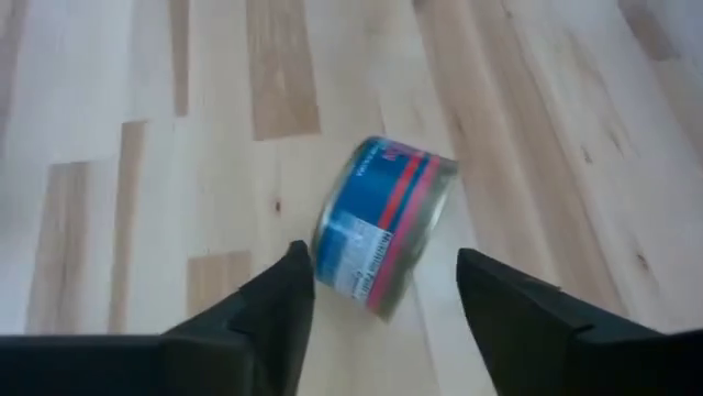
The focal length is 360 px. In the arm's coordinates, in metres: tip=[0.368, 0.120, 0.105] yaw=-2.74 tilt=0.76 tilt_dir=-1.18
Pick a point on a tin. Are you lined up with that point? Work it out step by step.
Tin: at (379, 216)
Spot straight below the gripper: (382, 285)
Offset right in the picture ≈ -0.001 m
Offset up in the picture ≈ 0.025 m
Picture right, in the arm's axes = (cos(yaw), sin(yaw)) = (cos(-2.74), sin(-2.74)) = (-0.920, -0.391)
Picture up, in the arm's axes = (-sin(yaw), cos(yaw)) = (0.391, -0.920)
Move = offset right × picture right + offset up × picture up = -0.001 × (-0.920, -0.391) + 0.025 × (0.391, -0.920) = (0.011, -0.023) m
Target = tip + move = (0.368, 0.120) + (0.011, -0.023) = (0.379, 0.097) m
Length of the move = √(0.011² + (-0.023)²) = 0.025 m
Lined up (within 0.02 m)? 0.025 ≥ 0.02, so no
